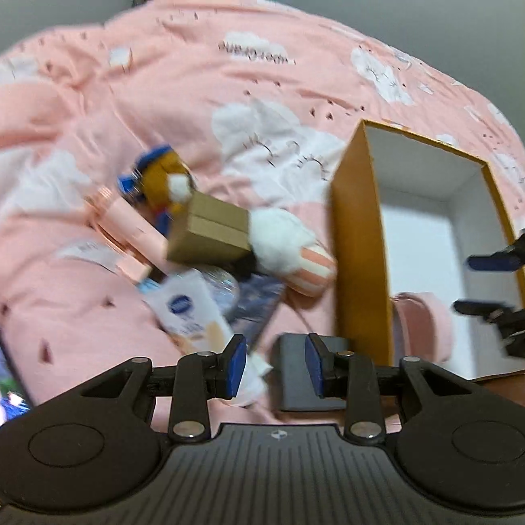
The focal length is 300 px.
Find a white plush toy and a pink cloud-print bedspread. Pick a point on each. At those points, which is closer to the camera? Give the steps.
White plush toy: at (288, 252), depth ≈ 28.6 cm
Pink cloud-print bedspread: at (259, 93), depth ≈ 39.3 cm
Compare the depths: 28.6 < 39.3
Closer to the camera: white plush toy
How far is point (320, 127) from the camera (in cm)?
44.6
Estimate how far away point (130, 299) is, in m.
0.22
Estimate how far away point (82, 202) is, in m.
0.24
